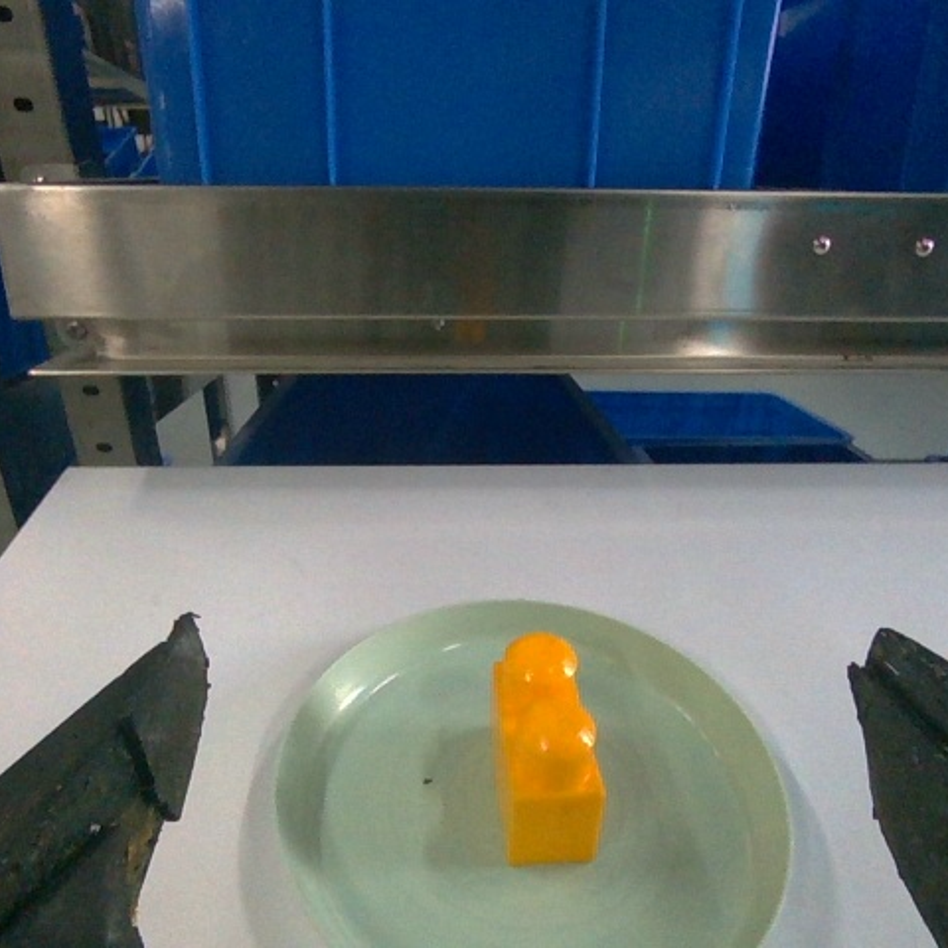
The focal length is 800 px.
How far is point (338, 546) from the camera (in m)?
0.446
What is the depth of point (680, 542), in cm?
45.3
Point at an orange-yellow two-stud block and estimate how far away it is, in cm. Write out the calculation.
Position in the image: (552, 751)
Edge pixels: (532, 632), (561, 862)
Size in the image = √((561 - 532)² + (862 - 632)²) = 232 px
Physical size ≈ 7.9 cm
Depth = focal length · physical size / size in the image = 800 · 7.9 / 232 = 27.2 cm
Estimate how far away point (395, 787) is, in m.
0.302
